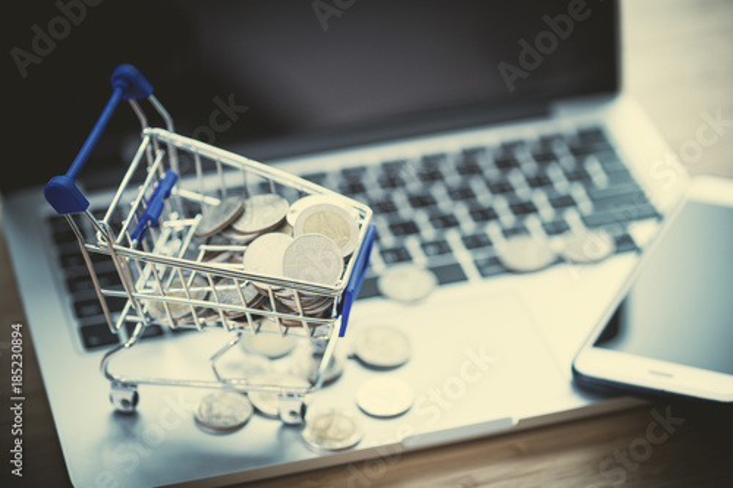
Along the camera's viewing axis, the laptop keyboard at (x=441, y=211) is 60.3 cm out.
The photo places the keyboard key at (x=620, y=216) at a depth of 59.5 cm.
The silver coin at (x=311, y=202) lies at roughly 50.8 cm from the camera.
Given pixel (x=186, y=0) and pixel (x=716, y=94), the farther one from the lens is pixel (x=716, y=94).
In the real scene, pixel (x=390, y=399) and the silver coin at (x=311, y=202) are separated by 8.3 cm, point to point.
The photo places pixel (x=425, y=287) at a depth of 56.6 cm.
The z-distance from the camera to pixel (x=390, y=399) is 51.7 cm.
